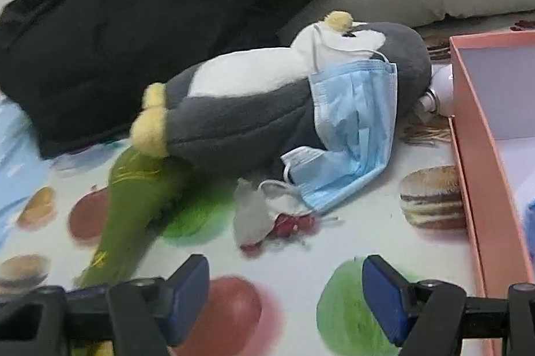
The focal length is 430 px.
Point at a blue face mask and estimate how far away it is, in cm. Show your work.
Position in the image: (353, 95)
Opposite edges: (316, 211), (369, 60)
Span in the image = √((369 - 316)² + (211 - 60)²) = 160 px
True span ≈ 15.0 cm
Depth = focal length · true span / span in the image = 430 · 15.0 / 160 = 40.3 cm
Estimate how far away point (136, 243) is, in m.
0.384
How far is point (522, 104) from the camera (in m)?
0.374
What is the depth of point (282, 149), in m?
0.415
